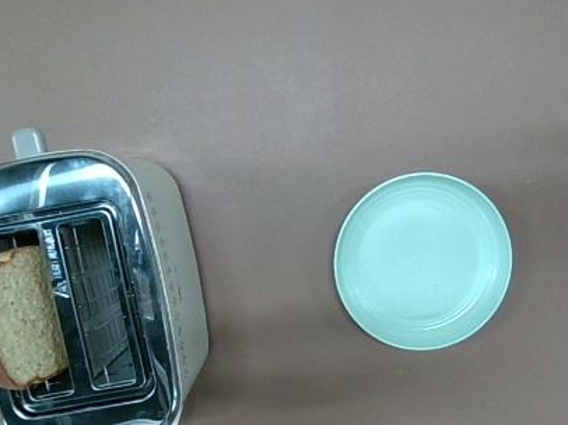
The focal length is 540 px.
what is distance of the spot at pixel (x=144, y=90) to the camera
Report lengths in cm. About 60.8cm.
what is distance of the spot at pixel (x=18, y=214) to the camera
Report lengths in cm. About 43.2cm.
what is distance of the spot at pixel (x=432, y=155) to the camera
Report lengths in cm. About 60.7cm.
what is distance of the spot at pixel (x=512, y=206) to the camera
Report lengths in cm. About 60.9cm.
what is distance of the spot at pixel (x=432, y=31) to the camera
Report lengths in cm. About 60.0cm.
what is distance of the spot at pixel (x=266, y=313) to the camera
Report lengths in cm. About 62.0cm.
